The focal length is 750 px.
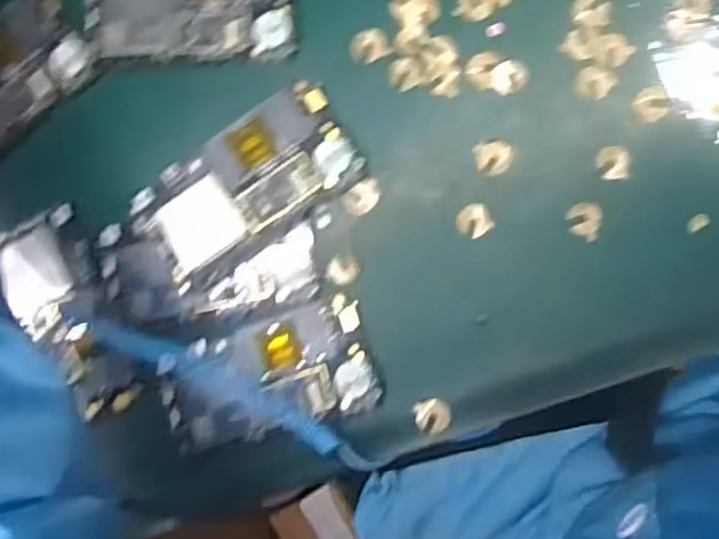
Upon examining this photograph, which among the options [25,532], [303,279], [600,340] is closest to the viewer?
[25,532]

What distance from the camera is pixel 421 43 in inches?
15.67

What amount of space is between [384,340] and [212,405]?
0.346 ft

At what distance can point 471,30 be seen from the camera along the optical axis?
0.388 meters

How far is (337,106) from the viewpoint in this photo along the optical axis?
0.418 metres

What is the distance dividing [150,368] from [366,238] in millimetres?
150

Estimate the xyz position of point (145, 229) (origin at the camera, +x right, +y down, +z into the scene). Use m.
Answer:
(-0.119, -0.026, 0.462)

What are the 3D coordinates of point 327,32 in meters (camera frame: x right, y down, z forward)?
(-0.018, -0.133, 0.415)

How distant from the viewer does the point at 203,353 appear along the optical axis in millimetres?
466

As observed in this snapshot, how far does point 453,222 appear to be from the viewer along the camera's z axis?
1.348 ft

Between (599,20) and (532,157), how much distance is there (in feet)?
0.268

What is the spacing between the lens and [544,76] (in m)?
0.380

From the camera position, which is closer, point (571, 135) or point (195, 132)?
point (571, 135)

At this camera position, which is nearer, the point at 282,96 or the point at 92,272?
the point at 282,96

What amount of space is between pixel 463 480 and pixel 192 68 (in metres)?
0.346

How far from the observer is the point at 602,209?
38.3 cm

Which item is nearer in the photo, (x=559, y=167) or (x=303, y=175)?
(x=559, y=167)

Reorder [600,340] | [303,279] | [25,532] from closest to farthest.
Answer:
[25,532], [600,340], [303,279]

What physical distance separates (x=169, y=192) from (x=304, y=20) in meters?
0.125

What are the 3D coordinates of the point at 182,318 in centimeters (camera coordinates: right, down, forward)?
(-9.7, 2.4, 46.5)

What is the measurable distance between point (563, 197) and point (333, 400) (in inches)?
6.81

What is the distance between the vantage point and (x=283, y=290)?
445 mm

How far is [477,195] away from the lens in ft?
1.321
